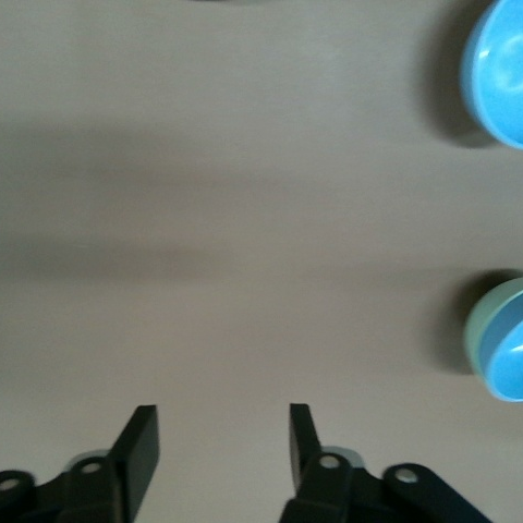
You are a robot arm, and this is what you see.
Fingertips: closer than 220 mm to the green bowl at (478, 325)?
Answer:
No.
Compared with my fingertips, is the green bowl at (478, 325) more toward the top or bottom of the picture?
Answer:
Top.
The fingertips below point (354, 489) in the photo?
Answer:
No.
